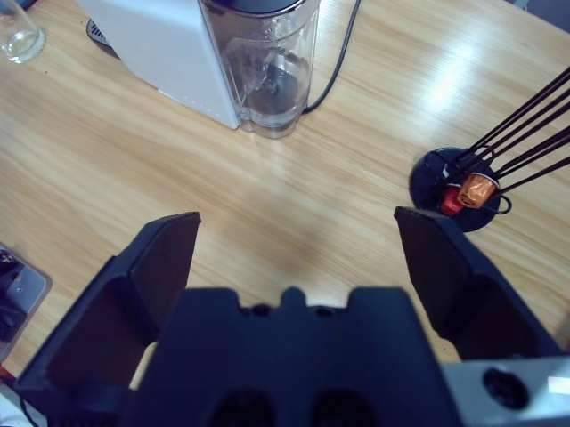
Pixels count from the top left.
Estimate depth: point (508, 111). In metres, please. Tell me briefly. Roughly 0.363 meters.
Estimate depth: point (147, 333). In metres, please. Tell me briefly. Roughly 0.082 meters.
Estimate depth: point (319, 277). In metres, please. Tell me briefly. Roughly 0.312 meters.
